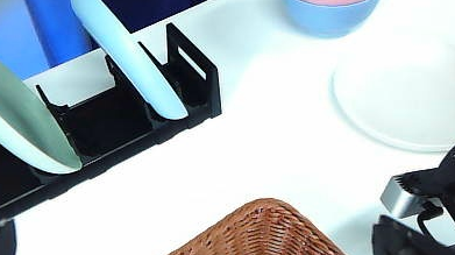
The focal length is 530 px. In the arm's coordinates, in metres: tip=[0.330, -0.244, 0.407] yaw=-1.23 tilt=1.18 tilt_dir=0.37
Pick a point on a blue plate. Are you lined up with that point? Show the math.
Blue plate: pixel (125, 47)
Where the gripper would land, going straight down: below the picture
Offset right in the picture ≈ -0.088 m
Offset up in the picture ≈ 0.371 m
Picture right, in the arm's axes = (cos(yaw), sin(yaw)) = (cos(-1.23), sin(-1.23)) = (0.334, -0.942)
Picture up, in the arm's axes = (-sin(yaw), cos(yaw)) = (0.942, 0.334)
Move = offset right × picture right + offset up × picture up = -0.088 × (0.334, -0.942) + 0.371 × (0.942, 0.334) = (0.320, 0.207) m
Goal = tip + move = (0.330, -0.244) + (0.320, 0.207) = (0.650, -0.037) m
Length of the move = √(0.320² + 0.207²) = 0.381 m
Lined up (within 0.02 m)? 0.381 ≥ 0.02, so no
